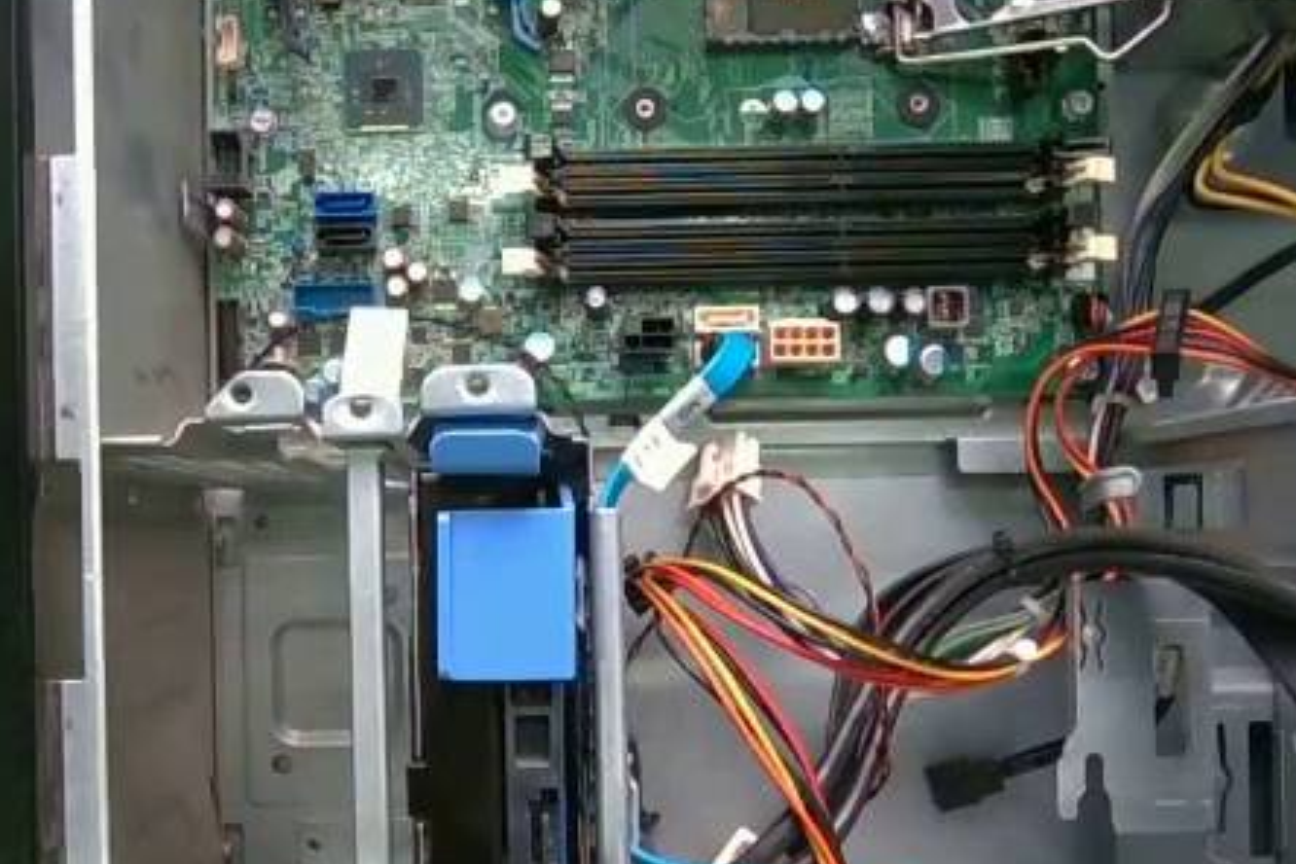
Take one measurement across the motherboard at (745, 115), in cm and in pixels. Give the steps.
Physical size: about 24.6 cm
Opposite edges: (211, 115), (1101, 115)
Size in the image = 1101 - 211 = 890 px
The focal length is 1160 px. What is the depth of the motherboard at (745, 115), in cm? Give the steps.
Depth = focal length * physical size / size in the image = 1160 * 24.6 / 890 = 32.1 cm
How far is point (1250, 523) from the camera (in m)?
0.258
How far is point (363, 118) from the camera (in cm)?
31.7
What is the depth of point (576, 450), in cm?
18.6
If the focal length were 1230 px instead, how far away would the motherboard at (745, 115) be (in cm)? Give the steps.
Depth = focal length * physical size / size in the image = 1230 * 24.6 / 890 = 34.0 cm
